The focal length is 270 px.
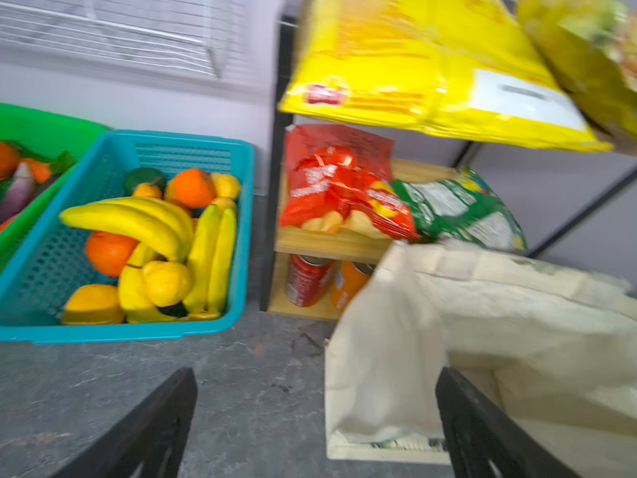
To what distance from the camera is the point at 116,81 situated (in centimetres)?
45.0

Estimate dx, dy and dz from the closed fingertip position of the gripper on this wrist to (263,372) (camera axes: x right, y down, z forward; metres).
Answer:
(-0.075, 0.127, 0.285)

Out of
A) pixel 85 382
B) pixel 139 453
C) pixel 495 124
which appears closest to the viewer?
pixel 139 453

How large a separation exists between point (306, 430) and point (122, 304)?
0.28 metres

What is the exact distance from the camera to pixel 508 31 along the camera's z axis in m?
0.17

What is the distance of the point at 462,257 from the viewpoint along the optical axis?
244 mm

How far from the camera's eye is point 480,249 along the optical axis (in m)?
0.25

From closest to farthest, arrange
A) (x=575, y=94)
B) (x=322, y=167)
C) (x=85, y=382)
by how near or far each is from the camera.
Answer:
1. (x=575, y=94)
2. (x=322, y=167)
3. (x=85, y=382)

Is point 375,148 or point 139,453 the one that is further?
point 375,148

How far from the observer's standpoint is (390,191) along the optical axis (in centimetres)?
27.1

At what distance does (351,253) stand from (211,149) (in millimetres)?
360

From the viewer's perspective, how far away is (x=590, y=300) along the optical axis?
0.28 m

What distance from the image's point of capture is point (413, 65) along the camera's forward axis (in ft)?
0.45

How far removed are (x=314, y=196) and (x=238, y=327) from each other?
0.25 m

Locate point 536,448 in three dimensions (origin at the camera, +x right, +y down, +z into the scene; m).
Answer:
(0.049, 0.044, 0.063)

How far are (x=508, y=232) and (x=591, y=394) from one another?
0.627 ft

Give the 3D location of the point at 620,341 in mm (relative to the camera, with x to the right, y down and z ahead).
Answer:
(325, 103, 296)

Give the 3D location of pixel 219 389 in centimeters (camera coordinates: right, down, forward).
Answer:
(-13.2, 18.6, 36.0)

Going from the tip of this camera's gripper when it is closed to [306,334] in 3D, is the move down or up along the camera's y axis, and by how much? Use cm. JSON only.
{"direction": "down", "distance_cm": 9.1}

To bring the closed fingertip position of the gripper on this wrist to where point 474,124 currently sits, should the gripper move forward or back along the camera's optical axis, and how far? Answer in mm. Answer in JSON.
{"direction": "forward", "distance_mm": 47}

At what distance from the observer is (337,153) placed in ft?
1.01

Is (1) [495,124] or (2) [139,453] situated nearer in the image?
(2) [139,453]

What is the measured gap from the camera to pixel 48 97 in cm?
46.7

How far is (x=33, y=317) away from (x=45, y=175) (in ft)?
0.96

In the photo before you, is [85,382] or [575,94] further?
[85,382]

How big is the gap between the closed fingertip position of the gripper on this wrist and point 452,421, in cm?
4.6

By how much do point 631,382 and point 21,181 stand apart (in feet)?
2.87
